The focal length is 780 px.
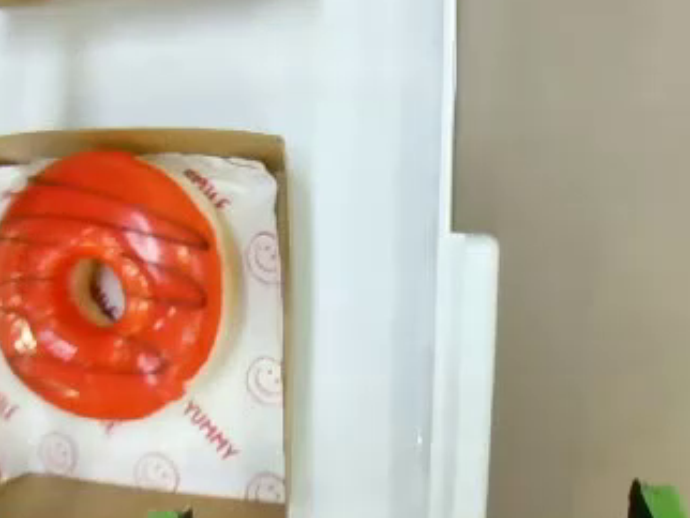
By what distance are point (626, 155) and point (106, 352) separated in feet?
0.614

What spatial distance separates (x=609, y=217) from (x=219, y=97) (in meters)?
0.142

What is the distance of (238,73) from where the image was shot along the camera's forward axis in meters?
0.270

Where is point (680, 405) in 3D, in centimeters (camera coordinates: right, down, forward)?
(11.6, 5.0, 25.0)

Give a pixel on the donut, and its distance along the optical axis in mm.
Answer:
[103, 313], 275 mm

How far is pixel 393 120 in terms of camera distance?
0.846 ft

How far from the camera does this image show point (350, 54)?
0.854 feet

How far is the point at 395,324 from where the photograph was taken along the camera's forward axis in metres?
0.262

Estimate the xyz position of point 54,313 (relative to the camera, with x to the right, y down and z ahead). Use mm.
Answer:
(-100, 18, 254)

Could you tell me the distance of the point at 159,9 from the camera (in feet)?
0.903

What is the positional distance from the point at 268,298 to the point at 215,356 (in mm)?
31

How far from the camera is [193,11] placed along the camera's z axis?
27.2 centimetres

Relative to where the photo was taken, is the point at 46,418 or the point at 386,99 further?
the point at 46,418

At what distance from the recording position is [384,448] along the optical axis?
265mm

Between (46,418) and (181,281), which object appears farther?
(46,418)

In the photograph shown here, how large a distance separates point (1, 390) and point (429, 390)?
16.8cm

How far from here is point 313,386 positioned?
0.883ft
